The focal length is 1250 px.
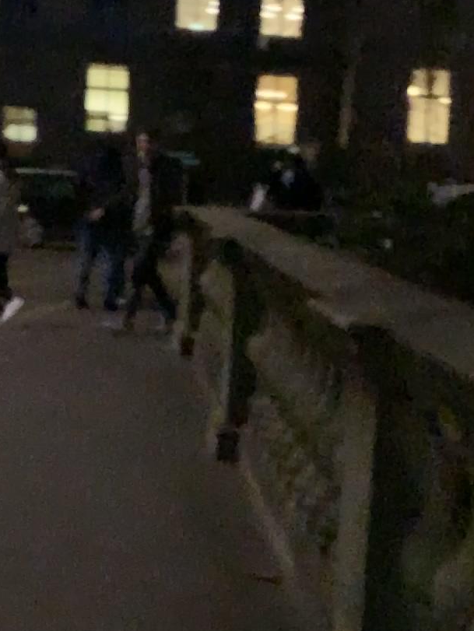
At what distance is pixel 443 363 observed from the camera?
2234 millimetres

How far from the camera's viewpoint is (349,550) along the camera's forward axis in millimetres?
3207

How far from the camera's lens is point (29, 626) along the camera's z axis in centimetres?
356

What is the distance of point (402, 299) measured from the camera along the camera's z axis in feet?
9.35

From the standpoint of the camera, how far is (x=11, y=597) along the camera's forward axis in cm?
379

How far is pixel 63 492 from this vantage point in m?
4.91

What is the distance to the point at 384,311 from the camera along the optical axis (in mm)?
2702

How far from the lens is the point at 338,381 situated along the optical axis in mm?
3840
